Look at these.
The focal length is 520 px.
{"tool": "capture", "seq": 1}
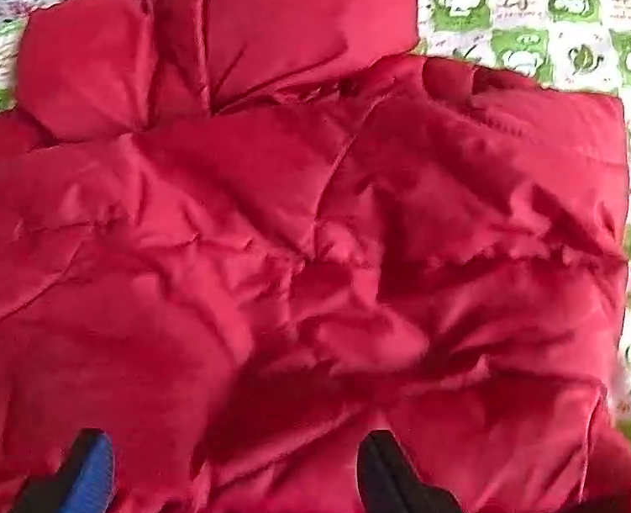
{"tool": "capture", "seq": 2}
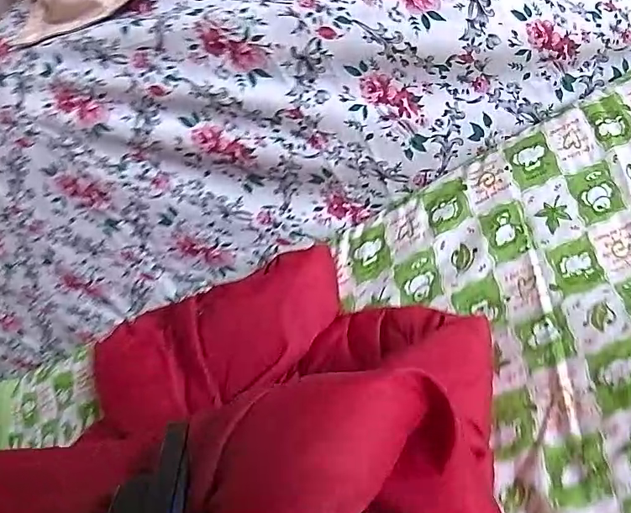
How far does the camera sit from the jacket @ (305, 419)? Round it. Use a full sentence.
The distance from the camera to the jacket @ (305, 419) comes out to 0.10 m.
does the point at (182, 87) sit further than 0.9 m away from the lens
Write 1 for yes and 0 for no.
0
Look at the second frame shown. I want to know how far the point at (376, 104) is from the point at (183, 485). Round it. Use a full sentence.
The straight-line distance between the point at (376, 104) and the point at (183, 485) is 0.36 m.
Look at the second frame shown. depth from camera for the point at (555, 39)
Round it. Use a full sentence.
From the lens, the point at (555, 39) is about 0.36 m away.
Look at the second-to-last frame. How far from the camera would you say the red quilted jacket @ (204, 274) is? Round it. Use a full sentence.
The distance between the lens and the red quilted jacket @ (204, 274) is 0.19 m.
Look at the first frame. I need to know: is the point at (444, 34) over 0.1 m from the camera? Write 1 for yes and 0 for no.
1
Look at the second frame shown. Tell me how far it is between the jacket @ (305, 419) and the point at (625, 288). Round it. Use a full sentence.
The segment joining the jacket @ (305, 419) and the point at (625, 288) has a length of 0.29 m.
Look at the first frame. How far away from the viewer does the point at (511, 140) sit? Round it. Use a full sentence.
As far as I can tell, the point at (511, 140) is 0.18 m from the camera.
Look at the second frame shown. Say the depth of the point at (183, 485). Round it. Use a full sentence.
The z-distance from the camera to the point at (183, 485) is 0.09 m.
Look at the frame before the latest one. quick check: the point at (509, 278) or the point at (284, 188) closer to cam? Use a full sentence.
Between the point at (509, 278) and the point at (284, 188), the one closer to the camera is the point at (509, 278).
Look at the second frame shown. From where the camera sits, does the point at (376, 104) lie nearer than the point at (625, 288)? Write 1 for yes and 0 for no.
0
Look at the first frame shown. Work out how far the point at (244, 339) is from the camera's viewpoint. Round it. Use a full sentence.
From where the picture was taken, the point at (244, 339) is about 0.18 m away.
